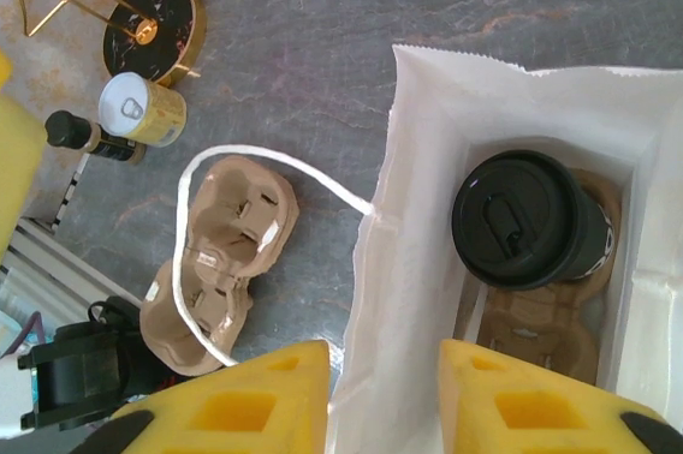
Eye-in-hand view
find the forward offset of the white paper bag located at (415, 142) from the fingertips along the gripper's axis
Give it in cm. ~13.5 cm
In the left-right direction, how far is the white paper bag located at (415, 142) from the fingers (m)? 0.014 m to the right
